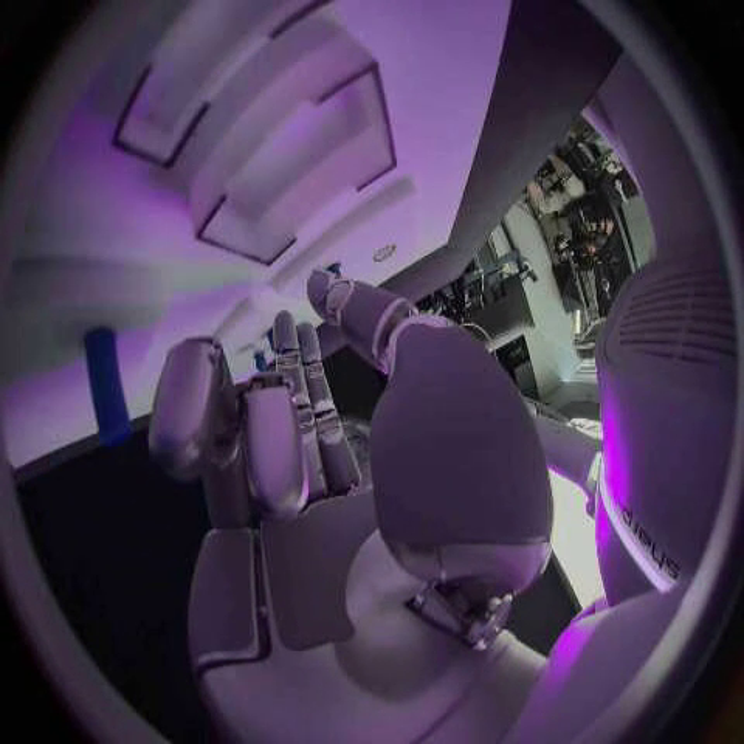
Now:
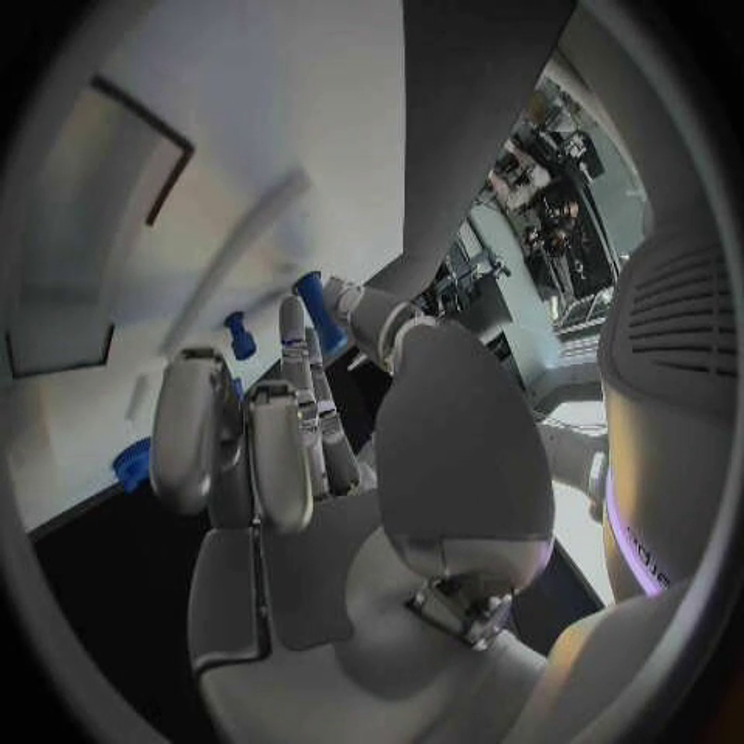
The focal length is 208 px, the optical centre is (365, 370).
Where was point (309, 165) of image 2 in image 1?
[415, 176]
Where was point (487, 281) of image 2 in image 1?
[513, 282]
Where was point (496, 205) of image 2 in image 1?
[529, 208]
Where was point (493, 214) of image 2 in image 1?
[526, 217]
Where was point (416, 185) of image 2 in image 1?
[469, 194]
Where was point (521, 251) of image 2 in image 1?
[549, 258]
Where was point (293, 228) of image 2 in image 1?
[392, 212]
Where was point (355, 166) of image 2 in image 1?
[438, 180]
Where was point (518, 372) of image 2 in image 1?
[534, 380]
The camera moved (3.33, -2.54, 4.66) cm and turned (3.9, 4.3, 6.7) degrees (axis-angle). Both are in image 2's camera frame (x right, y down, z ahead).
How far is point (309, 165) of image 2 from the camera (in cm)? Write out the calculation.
Match in image 1: (415, 176)
Lens distortion: too large to triangulate
Depth by eye ≈ 6.5 cm
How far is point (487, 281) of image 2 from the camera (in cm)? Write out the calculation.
Match in image 1: (513, 282)
Lens distortion: too large to triangulate
Depth by eye ≈ 128.6 cm
